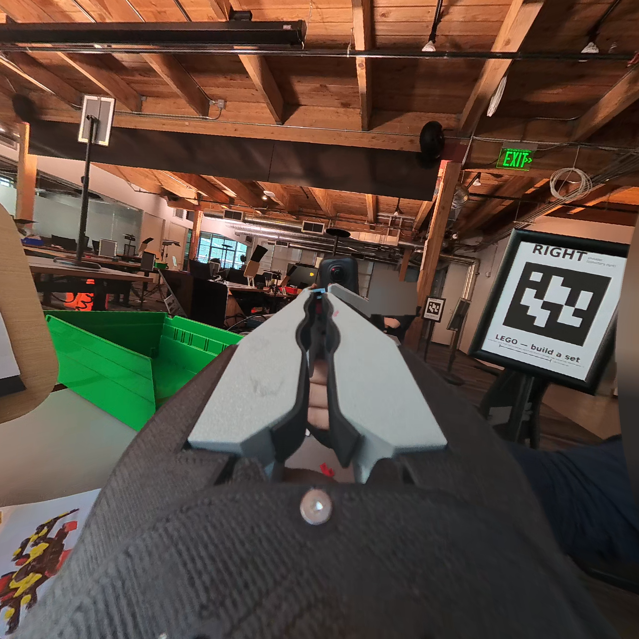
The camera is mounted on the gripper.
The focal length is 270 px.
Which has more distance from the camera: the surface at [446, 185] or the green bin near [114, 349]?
The surface at [446, 185]
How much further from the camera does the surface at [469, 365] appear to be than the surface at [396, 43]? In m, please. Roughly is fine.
2.3 m
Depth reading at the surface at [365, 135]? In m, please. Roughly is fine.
3.6 m
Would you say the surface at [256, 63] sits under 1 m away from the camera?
No
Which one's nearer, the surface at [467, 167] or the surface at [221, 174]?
The surface at [467, 167]
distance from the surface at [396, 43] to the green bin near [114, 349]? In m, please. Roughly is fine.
3.7 m
